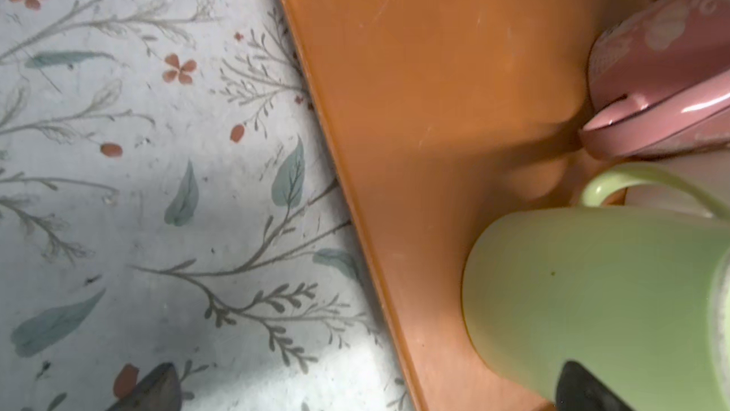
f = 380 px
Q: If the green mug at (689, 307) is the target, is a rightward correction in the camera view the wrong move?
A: No
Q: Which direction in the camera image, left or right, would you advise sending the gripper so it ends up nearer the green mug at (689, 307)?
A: Right
